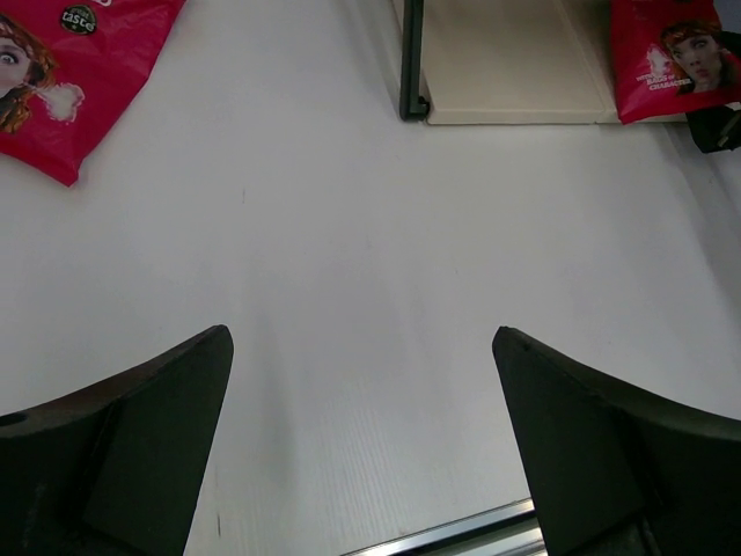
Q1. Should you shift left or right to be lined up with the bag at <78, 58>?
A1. left

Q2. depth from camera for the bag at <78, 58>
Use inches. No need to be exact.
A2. ~16 inches

